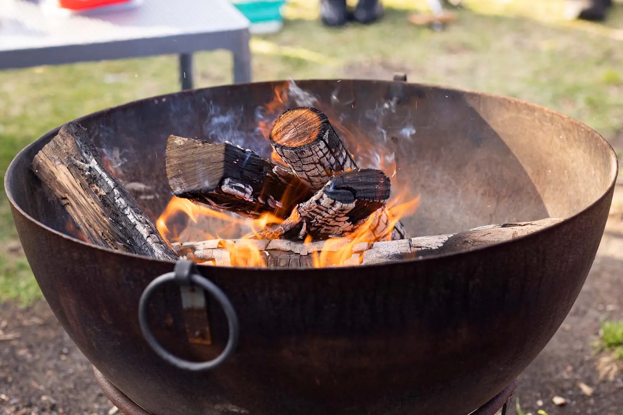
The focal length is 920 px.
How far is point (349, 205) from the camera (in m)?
1.062
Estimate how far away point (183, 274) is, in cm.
87.5
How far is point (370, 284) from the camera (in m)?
0.898
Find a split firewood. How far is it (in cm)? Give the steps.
Pixel: (350, 252)
Opposite edges: (182, 255), (559, 221)
Apparent size = √((559 − 182)² + (255 − 221)²) = 379 px
Real size ≈ 45.5 cm
Distance from the camera = focal length × real size / apparent size = 920 × 45.5 / 379 = 110.4 cm
